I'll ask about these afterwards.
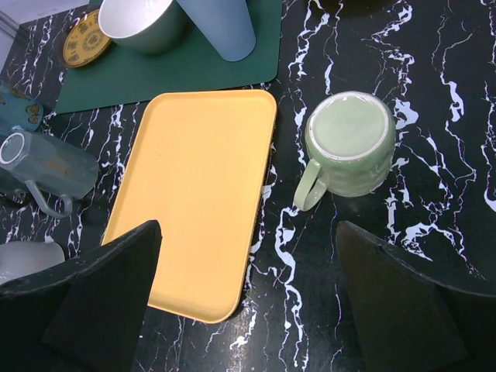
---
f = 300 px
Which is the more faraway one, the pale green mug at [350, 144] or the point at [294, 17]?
the point at [294, 17]
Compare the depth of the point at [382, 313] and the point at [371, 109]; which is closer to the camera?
the point at [382, 313]
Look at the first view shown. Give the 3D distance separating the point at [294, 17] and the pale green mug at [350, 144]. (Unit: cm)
28.8 cm
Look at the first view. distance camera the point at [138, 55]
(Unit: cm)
54.8 cm
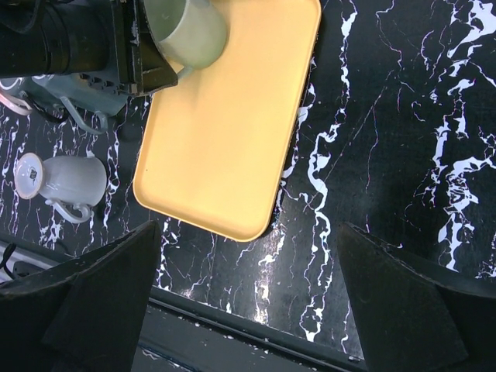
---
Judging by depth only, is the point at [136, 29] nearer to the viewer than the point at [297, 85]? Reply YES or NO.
YES
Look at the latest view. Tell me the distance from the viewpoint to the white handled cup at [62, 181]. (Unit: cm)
43.4 cm
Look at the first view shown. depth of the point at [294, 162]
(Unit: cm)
38.1 cm
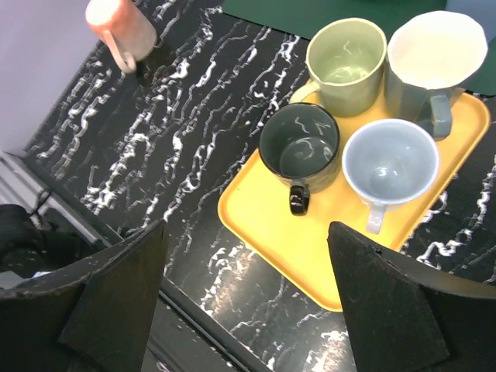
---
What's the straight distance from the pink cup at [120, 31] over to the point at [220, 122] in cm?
23.8 cm
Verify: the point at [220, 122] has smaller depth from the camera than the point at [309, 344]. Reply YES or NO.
NO
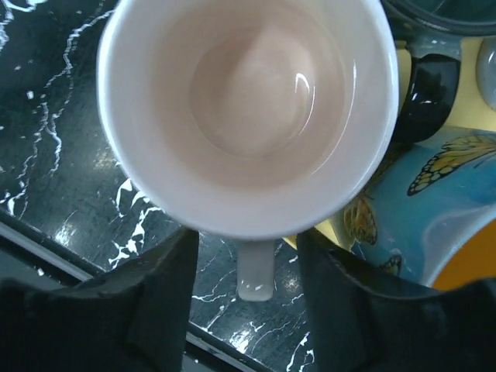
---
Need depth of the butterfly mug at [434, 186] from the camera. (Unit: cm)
8.9 cm
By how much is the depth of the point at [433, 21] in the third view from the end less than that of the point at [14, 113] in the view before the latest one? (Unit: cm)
30.0 cm
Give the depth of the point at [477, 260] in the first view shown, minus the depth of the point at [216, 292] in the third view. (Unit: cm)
-12.1 cm
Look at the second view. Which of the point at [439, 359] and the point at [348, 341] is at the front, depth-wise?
the point at [439, 359]
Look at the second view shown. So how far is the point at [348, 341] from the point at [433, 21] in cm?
33.9 cm
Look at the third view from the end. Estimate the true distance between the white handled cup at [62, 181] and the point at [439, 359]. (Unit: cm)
48.4 cm
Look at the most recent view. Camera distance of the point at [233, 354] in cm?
23.6 cm
